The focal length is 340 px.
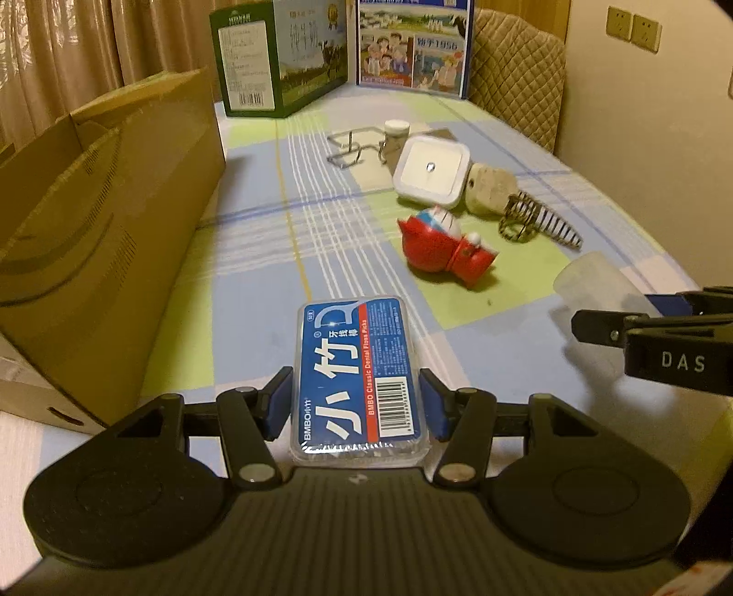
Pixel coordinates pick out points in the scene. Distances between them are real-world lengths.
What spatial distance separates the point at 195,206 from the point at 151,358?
156 mm

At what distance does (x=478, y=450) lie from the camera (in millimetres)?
67

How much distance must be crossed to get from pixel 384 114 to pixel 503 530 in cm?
55.0

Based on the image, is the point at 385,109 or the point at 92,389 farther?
the point at 385,109

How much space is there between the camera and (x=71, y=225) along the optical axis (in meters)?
0.121

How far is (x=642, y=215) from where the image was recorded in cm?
64.8

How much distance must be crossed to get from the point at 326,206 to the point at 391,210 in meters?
0.060

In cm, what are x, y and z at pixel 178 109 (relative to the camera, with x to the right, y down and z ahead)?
(-15.3, -15.5, 23.2)

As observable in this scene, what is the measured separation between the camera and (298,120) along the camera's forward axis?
0.478m

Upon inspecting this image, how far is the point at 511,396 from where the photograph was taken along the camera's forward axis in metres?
0.181

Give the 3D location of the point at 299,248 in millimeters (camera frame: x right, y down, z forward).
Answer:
(-48, -35, 274)

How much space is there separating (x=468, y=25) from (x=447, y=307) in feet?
1.815

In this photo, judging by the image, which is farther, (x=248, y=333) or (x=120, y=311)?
(x=248, y=333)

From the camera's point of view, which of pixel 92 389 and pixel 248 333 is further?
pixel 248 333

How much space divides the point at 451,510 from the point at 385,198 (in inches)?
11.89

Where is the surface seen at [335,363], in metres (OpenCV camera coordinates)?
(-0.010, 0.030, 0.141)

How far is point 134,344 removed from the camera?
0.590ft

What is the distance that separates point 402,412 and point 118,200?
0.635ft

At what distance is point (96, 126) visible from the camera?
0.296 meters

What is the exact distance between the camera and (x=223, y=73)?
0.449 meters

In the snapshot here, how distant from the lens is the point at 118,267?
16.6 cm

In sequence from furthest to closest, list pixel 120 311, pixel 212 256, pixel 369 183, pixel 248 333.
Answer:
pixel 369 183, pixel 212 256, pixel 248 333, pixel 120 311

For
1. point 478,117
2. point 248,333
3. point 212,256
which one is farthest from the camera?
point 478,117
